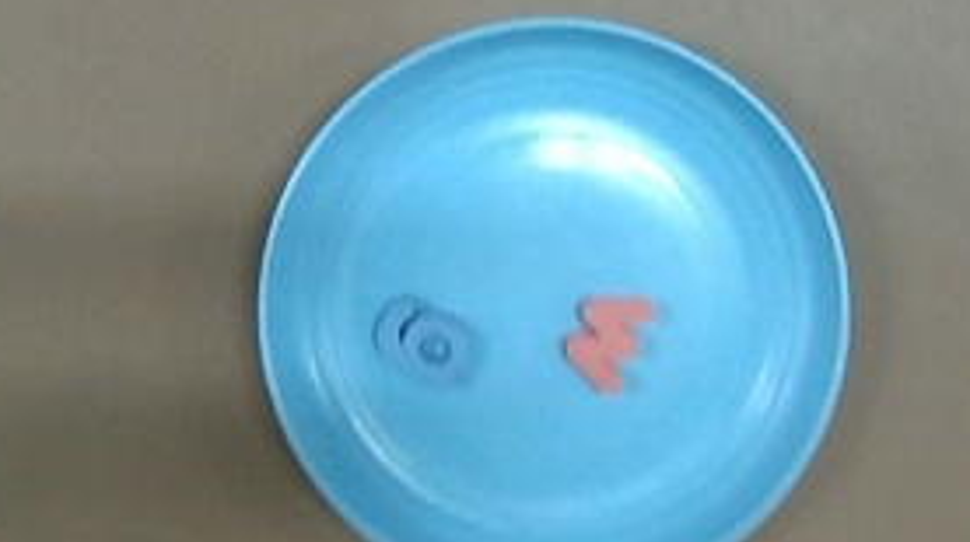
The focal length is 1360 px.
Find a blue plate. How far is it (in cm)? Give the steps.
Location: (555, 291)
Edges: (260, 312), (849, 312)
Span in the image = 849 - 260 = 589 px
True span ≈ 19.7 cm
Depth = focal length · true span / span in the image = 1360 · 19.7 / 589 = 45.5 cm
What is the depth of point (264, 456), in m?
0.478
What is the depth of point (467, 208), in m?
0.467
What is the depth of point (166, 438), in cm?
47.7
